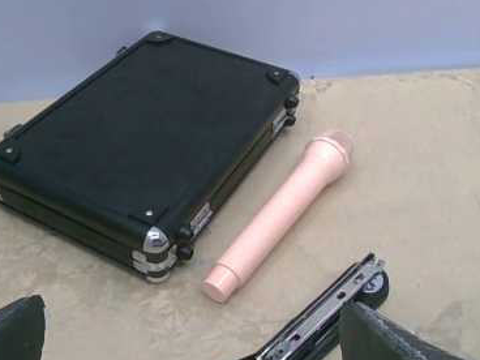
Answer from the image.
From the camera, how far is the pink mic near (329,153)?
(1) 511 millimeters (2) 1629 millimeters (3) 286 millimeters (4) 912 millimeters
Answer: 1
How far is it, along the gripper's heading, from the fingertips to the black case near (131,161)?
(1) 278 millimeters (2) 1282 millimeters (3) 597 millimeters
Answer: 1
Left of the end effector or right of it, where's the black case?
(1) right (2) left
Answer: 2
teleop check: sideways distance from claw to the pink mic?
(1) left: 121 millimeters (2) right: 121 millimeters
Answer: 2
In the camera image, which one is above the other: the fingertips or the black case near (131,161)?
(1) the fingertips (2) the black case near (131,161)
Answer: 2
